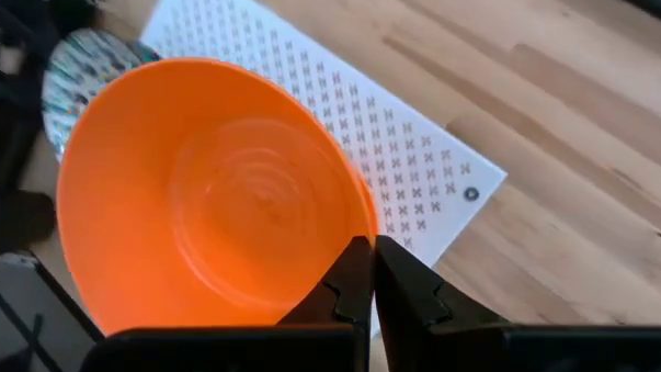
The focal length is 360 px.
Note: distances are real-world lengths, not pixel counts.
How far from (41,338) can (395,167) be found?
2409 millimetres

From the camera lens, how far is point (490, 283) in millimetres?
353

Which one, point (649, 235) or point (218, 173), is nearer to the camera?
point (218, 173)

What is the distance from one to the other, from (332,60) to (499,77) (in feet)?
0.601

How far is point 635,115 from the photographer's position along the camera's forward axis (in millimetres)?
304

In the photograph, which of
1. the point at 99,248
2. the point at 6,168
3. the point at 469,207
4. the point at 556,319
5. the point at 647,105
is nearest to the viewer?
the point at 99,248

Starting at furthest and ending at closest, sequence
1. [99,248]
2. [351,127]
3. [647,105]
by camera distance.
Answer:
[647,105] > [351,127] > [99,248]

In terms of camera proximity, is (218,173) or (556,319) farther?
(556,319)

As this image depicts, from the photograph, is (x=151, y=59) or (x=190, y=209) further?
(x=151, y=59)

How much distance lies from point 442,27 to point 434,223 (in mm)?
226

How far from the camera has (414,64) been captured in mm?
373

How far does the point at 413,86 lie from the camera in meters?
0.375

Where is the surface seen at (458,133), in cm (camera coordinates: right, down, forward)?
(13.1, -5.4, 35.9)

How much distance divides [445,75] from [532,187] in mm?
140

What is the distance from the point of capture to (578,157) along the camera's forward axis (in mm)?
321

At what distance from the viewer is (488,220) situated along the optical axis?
0.352 meters

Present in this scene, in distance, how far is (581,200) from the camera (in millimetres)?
321

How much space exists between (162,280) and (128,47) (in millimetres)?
182

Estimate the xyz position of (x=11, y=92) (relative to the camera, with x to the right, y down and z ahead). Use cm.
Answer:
(-33.5, -9.8, 38.1)

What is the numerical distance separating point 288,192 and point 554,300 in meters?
0.318

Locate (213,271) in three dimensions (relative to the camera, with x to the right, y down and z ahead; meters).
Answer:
(-0.051, 0.037, 0.155)

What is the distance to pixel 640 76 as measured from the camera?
302 millimetres

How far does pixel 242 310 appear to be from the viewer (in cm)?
15.0
